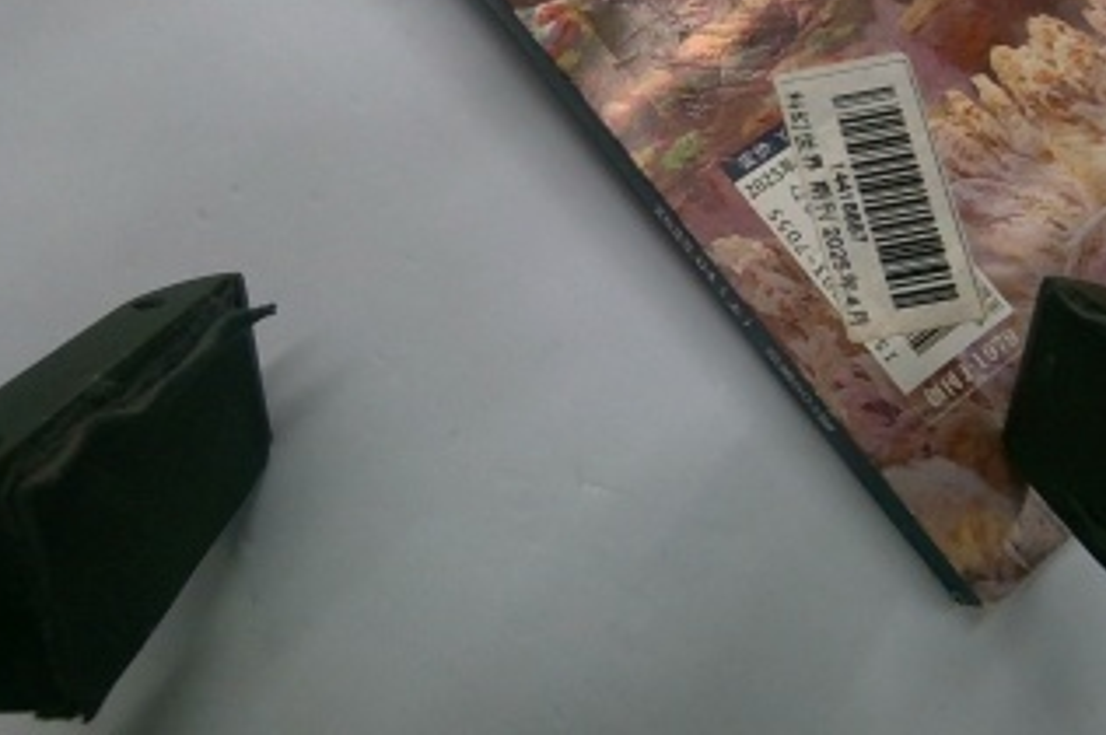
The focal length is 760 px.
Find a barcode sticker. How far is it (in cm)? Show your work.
Position in the image: (852, 106)
Endpoints: (837, 66), (919, 330)
Span in pixels = √((919 − 837)² + (330 − 66)²) = 276 px
True span ≈ 3.8 cm
Distance = focal length × true span / span in pixels = 760 × 3.8 / 276 = 10.5 cm
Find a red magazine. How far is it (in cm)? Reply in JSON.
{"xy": [1069, 43], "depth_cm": 11.0}
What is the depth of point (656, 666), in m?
0.090
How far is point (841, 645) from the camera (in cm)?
9.4
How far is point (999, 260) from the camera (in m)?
0.098
